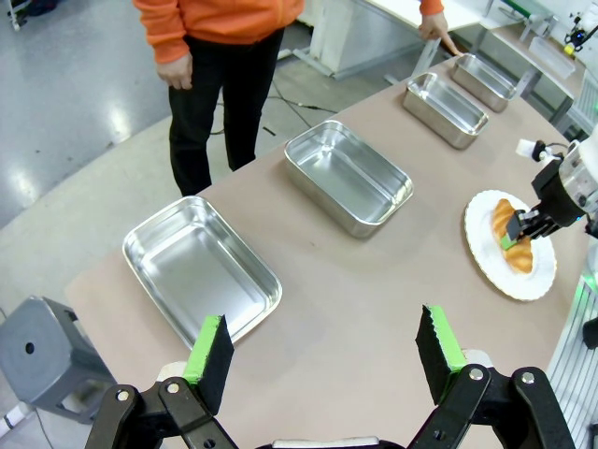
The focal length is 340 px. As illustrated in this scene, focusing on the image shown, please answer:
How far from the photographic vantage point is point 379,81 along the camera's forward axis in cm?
221.0

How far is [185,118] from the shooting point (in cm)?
99.0

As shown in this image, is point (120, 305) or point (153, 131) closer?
point (120, 305)

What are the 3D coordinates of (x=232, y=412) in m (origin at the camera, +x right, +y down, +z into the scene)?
(-0.078, 0.214, 0.351)

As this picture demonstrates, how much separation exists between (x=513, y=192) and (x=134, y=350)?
73.3cm

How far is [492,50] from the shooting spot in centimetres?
275.0

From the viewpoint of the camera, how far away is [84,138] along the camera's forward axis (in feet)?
5.261

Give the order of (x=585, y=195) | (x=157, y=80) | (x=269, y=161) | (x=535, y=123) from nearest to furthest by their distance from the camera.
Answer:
1. (x=585, y=195)
2. (x=269, y=161)
3. (x=535, y=123)
4. (x=157, y=80)

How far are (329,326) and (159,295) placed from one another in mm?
223

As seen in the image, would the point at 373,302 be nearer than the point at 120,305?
No

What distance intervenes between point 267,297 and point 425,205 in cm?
31.2

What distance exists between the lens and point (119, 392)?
0.302 ft

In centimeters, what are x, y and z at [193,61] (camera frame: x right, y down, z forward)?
(-27.8, -44.4, 79.2)

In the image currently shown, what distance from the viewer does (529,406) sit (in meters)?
0.074

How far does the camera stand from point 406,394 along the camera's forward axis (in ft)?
1.280

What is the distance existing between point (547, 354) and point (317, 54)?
2.256 m

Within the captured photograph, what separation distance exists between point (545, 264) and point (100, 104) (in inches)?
88.83

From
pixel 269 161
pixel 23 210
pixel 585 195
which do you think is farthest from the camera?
pixel 23 210

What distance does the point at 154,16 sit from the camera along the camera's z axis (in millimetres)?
568

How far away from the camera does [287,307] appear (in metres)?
0.428

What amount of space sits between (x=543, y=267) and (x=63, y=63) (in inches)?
118.14

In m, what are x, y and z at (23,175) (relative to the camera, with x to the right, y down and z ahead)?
(-1.532, -0.301, 1.427)
